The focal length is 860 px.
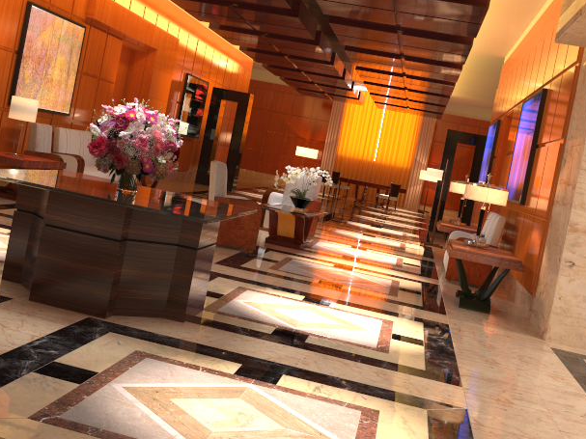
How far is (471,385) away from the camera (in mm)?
5552

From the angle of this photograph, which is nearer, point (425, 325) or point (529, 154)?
point (425, 325)

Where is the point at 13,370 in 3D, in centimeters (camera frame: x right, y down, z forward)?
(-128, 70, 393)

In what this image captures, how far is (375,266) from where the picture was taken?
11044mm

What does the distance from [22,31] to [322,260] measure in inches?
202

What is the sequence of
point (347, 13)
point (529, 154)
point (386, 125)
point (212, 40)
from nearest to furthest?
point (529, 154) → point (347, 13) → point (212, 40) → point (386, 125)

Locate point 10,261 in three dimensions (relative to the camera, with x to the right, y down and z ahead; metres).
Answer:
(-1.93, 0.29, 5.78)

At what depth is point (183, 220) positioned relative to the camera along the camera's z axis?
559 cm

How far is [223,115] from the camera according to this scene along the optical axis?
23.9 m

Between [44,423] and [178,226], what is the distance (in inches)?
92.0

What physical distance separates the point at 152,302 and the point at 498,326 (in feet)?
12.7

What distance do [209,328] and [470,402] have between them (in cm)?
169

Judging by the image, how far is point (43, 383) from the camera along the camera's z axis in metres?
3.84

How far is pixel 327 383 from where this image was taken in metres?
4.87

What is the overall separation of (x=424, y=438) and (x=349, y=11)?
8.33 metres

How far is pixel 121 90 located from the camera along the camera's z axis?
16622 millimetres

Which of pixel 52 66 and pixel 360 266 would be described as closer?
pixel 360 266

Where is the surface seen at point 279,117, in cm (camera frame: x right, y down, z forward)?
(-53, -396, 3295)

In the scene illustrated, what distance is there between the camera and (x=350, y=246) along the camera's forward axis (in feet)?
43.0

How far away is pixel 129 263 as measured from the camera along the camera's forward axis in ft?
17.8

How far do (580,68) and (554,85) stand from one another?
4.30ft

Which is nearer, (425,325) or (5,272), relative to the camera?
(5,272)

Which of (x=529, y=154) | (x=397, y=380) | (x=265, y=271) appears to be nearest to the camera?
(x=397, y=380)
